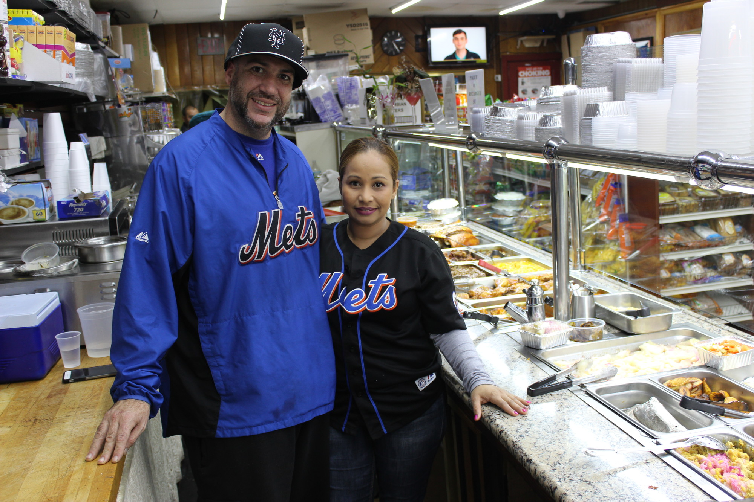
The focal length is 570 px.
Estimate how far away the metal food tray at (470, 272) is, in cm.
303.2
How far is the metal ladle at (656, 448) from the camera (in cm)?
136.0
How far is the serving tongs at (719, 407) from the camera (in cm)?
151.8
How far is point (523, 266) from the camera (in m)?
3.115
